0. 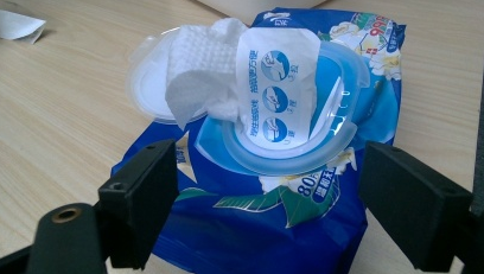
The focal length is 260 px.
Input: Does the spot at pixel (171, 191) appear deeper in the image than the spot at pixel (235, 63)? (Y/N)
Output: N.
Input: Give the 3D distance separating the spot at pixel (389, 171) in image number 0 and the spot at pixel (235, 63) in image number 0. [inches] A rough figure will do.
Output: 4
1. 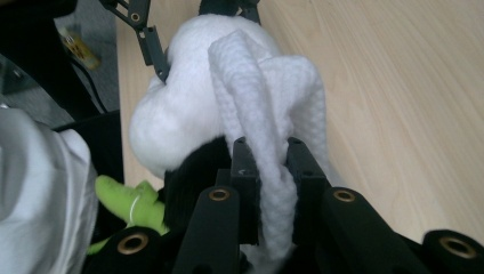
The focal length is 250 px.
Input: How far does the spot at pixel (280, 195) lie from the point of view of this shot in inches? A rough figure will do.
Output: 3
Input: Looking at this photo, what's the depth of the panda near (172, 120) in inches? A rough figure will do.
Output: 6
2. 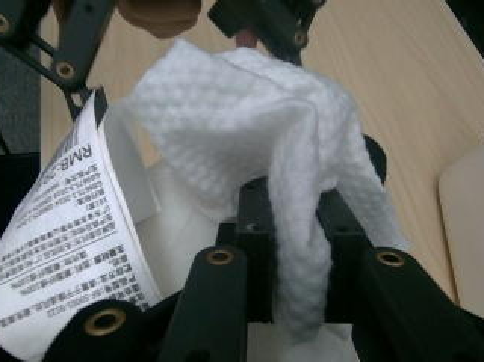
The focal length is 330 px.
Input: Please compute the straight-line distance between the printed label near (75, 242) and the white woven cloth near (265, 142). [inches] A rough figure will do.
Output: 3
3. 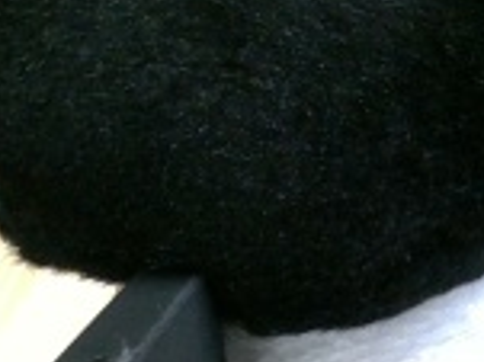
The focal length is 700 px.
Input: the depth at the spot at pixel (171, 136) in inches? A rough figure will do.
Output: 3
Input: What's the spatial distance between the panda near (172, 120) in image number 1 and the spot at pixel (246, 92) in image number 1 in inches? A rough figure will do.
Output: 3
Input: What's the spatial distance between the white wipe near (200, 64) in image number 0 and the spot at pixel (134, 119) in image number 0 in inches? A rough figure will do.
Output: 5
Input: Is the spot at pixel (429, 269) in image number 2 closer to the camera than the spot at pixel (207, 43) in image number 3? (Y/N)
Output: N.
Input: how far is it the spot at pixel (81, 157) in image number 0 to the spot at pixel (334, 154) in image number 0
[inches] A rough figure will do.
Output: 7
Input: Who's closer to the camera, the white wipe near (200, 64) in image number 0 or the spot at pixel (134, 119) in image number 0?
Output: white wipe near (200, 64) in image number 0
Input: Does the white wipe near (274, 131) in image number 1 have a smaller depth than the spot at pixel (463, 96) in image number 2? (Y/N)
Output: Y.
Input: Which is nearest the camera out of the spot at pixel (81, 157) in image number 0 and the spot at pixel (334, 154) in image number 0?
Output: spot at pixel (334, 154) in image number 0
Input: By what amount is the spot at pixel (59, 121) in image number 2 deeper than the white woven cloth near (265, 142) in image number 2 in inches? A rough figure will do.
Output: 10
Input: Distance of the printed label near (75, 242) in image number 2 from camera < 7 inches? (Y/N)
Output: Y.
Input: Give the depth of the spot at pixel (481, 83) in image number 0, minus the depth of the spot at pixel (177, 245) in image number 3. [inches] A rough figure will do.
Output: 5
